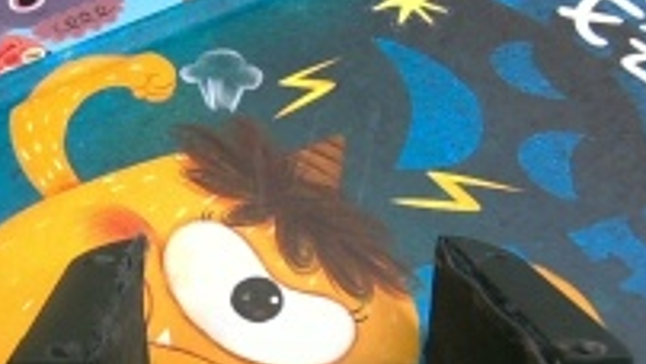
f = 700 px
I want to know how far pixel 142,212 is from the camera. About 12.2 cm.
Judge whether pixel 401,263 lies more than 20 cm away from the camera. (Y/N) N.
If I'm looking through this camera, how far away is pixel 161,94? About 14.0 cm.
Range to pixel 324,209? About 12.6 cm.
